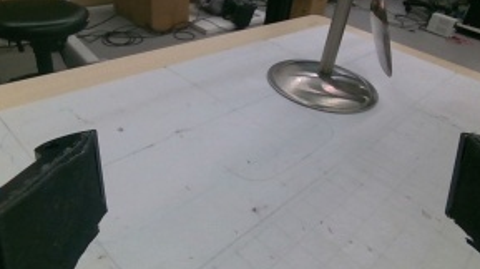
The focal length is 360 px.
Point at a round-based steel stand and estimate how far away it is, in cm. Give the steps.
Location: (341, 93)
Edges: (270, 74), (376, 99)
Size in pixels = √((376 − 270)² + (99 − 74)²) = 109 px
Actual size ≈ 14.3 cm
Distance = focal length × actual size ÷ size in pixels = 360 × 14.3 ÷ 109 = 47.2 cm
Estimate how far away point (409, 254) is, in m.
0.265
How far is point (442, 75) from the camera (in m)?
0.581
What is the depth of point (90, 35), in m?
2.142
